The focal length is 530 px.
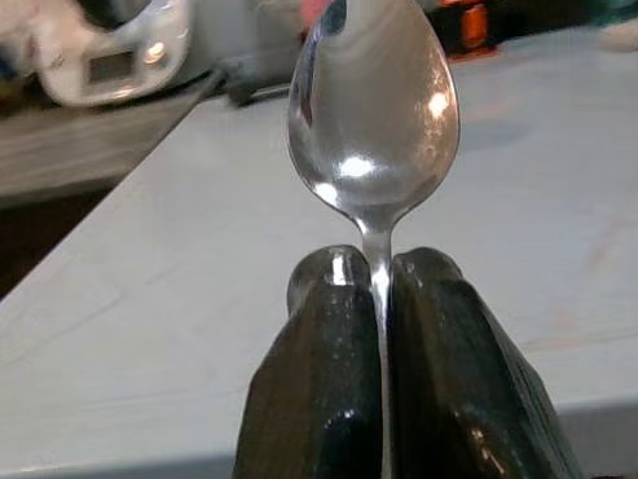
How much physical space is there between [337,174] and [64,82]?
3.226 ft

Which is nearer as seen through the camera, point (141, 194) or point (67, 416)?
point (67, 416)

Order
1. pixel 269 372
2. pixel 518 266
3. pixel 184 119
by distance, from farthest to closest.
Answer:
pixel 184 119
pixel 518 266
pixel 269 372

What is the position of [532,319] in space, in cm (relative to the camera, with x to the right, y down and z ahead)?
(9.1, 3.4, 22.0)

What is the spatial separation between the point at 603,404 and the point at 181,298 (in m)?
0.21

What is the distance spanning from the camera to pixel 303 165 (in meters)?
0.12

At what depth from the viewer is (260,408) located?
0.06 m

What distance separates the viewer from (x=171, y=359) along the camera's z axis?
24.4cm

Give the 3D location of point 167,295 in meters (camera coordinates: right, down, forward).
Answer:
(-0.086, 0.032, 0.300)

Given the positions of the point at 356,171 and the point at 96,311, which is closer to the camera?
the point at 356,171

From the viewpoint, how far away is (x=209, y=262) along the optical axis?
33.0cm

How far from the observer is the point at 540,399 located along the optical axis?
6.4cm

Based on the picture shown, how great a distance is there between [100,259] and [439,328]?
1.120ft

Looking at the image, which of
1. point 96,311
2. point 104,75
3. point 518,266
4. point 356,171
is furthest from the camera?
point 104,75

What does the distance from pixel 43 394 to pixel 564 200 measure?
0.982 feet

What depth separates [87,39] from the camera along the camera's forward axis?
0.96 m

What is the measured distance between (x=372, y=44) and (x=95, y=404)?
0.19 meters

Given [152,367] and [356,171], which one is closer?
[356,171]

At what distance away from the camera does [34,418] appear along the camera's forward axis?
0.22 m

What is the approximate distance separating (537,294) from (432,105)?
0.494 ft

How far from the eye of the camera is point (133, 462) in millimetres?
192

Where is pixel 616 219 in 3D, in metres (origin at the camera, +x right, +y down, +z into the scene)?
(0.162, -0.011, 0.280)

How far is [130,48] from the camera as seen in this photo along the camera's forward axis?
93.4cm
